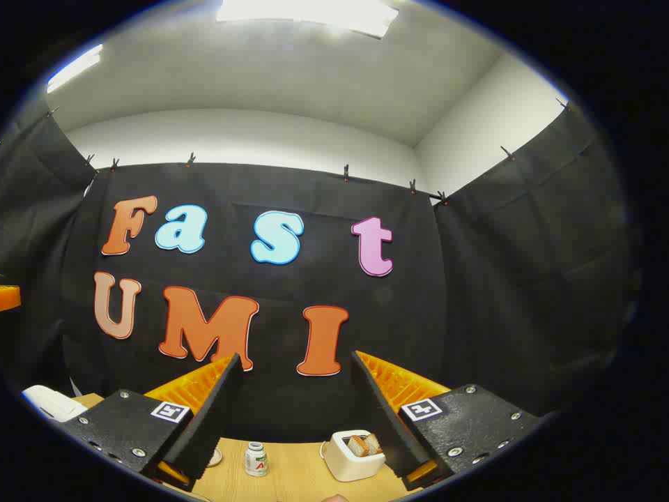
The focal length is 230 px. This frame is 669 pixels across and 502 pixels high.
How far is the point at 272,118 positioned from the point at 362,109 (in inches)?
42.16

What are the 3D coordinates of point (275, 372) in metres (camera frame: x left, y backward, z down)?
(0.192, -0.673, 0.495)

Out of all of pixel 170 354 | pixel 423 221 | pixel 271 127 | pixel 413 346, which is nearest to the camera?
pixel 170 354

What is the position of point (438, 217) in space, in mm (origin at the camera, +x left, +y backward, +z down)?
(-601, -1173, -211)

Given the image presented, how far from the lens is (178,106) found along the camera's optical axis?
5.526 feet

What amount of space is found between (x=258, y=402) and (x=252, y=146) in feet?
7.438

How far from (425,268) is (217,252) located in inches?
35.26

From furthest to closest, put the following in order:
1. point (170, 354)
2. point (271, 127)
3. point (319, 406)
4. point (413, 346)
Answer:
1. point (271, 127)
2. point (413, 346)
3. point (319, 406)
4. point (170, 354)

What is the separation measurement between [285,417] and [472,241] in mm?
1176

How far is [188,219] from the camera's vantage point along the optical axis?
749mm

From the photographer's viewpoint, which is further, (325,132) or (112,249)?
(325,132)

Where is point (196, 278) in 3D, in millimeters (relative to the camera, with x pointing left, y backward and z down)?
(492, -694, 113)

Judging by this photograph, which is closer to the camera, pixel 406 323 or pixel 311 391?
pixel 311 391

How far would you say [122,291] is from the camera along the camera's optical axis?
0.572 m

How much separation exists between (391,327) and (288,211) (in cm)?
68.1

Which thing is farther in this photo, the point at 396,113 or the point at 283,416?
the point at 396,113

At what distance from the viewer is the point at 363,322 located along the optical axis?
82.2cm

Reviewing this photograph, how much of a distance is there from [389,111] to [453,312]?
8.392ft

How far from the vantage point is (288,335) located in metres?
0.734

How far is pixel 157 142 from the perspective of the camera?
59.11 inches

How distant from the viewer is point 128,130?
4.447 ft

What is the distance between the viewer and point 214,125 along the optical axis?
1802 millimetres

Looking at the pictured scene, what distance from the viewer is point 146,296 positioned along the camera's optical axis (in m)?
0.605
